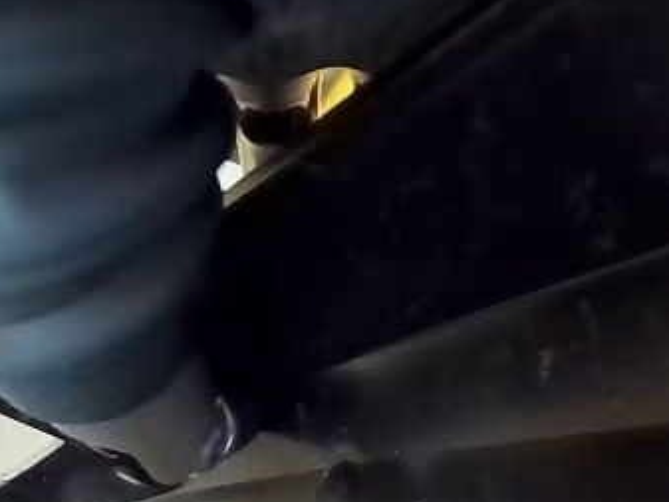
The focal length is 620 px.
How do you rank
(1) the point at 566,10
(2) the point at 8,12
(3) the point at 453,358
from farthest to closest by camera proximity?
1. (3) the point at 453,358
2. (1) the point at 566,10
3. (2) the point at 8,12

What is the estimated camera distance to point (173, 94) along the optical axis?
74mm

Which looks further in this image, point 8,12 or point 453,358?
point 453,358

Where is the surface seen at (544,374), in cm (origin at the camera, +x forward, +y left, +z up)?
(9.1, -3.1, -1.8)

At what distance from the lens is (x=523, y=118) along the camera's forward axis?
0.287ft

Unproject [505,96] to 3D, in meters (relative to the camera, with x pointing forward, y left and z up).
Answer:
(0.087, -0.023, 0.020)

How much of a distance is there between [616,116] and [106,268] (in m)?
0.068

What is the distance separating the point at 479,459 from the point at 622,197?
0.043 metres

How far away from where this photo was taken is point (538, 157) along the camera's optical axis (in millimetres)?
89

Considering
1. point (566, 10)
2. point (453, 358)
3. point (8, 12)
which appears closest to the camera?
point (8, 12)

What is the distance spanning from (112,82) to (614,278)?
0.229 feet

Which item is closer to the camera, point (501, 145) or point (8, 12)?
point (8, 12)

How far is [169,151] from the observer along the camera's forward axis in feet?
0.255

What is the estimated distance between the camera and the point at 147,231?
8.1cm

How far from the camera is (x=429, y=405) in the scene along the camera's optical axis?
0.102m

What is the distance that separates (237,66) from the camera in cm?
9.2

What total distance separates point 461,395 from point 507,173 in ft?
0.116

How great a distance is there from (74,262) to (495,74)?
59 mm

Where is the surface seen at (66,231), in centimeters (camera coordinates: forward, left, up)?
(7.5, 3.1, 0.2)

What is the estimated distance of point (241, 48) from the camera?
0.272 ft

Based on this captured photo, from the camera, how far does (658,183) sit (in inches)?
3.31
